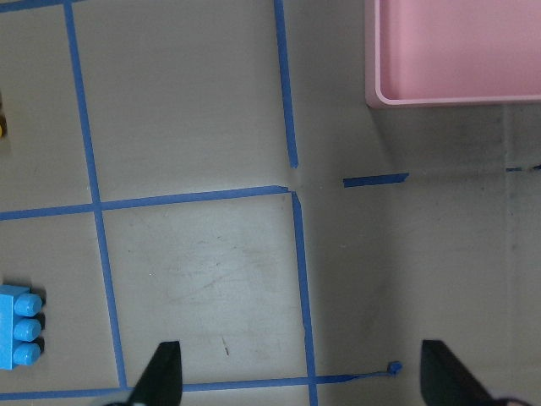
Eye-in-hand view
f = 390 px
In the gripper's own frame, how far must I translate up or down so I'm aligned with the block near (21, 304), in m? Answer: You'd move 0.096 m down.
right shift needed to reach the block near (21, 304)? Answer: no
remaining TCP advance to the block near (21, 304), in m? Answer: It's 0.295 m.
